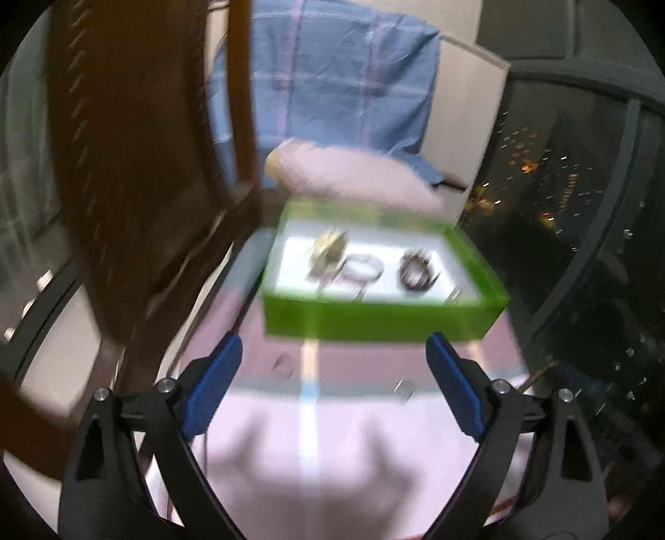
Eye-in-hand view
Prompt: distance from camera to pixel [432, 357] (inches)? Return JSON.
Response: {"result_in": 4.2}

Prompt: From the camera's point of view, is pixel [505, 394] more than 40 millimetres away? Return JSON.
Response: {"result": true}

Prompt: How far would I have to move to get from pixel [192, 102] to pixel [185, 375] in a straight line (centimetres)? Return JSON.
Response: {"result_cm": 21.4}

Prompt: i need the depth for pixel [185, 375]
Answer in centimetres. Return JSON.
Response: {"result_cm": 7.6}

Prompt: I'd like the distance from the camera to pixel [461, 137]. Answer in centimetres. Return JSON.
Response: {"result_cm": 97.4}

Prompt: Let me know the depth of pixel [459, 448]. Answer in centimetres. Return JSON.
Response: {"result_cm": 17.3}

